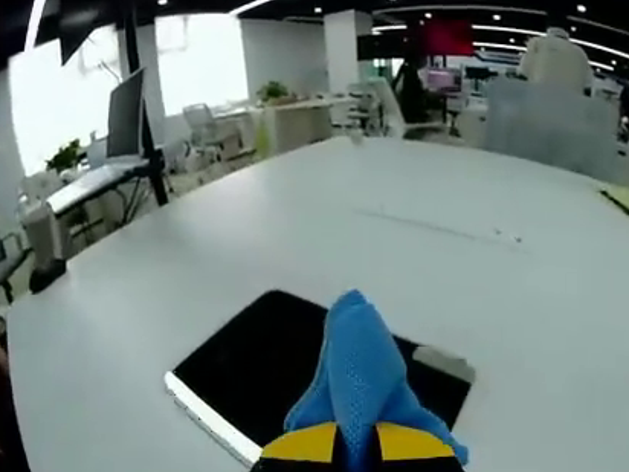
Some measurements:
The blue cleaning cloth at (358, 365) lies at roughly 4.6in from the camera.
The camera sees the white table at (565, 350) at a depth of 8.6in.
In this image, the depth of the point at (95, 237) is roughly 114.0in.
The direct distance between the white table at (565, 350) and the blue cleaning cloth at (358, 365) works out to 9.7in.
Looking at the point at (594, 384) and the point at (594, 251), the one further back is the point at (594, 251).
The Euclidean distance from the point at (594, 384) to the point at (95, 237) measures 148.5in.
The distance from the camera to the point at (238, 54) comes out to 197.7in.
